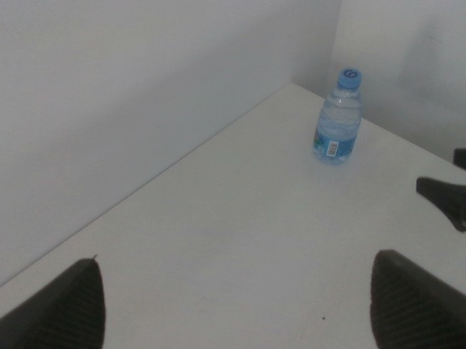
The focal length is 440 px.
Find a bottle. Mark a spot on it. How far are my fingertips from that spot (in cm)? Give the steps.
Where the fingertips would meet: pixel (240, 282), depth ~ 11.9 cm
Bottle: pixel (340, 114), depth ~ 65.6 cm
Ahead = object depth - fingertip depth = 65.6 - 11.9 = 53.7 cm
Right of the fingertips ~ 16.5 cm
Down from the fingertips ~ -12.1 cm
Total distance = sqrt(ahead**2 + right**2 + down**2) = sqrt(53.7**2 + 16.5**2 + (-12.1)**2) = 57.5 cm
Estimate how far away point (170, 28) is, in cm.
58.0
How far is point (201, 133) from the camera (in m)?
0.766
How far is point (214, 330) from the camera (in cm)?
55.8
